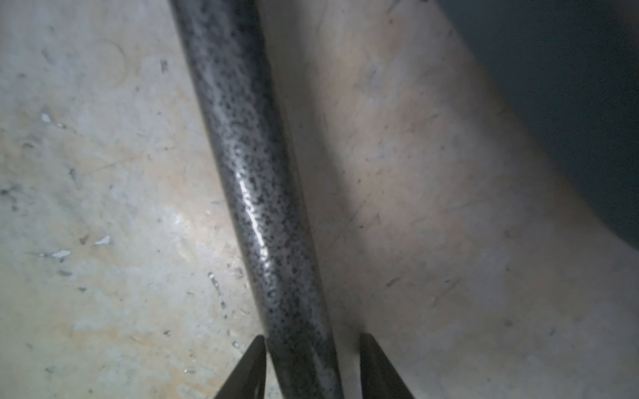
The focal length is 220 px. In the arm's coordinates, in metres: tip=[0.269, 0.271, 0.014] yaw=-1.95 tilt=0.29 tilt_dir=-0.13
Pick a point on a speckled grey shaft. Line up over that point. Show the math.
Speckled grey shaft: at (300, 308)
Going straight down, the gripper lands at: (316, 339)
Offset right in the image ≈ -0.004 m
Offset up in the image ≈ 0.025 m
Image right, in the arm's axes = (cos(yaw), sin(yaw)) = (cos(-1.95), sin(-1.95)) = (-0.370, -0.929)
Image up, in the arm's axes = (-sin(yaw), cos(yaw)) = (0.929, -0.370)
Move = offset right × image right + offset up × image up = -0.004 × (-0.370, -0.929) + 0.025 × (0.929, -0.370) = (0.025, -0.006) m
Goal = tip + move = (0.269, 0.271) + (0.025, -0.006) = (0.294, 0.265) m
Length of the move = √(0.025² + (-0.006)²) = 0.026 m
Lined up before the move (within 0.02 m)? 0.026 ≥ 0.02, so no
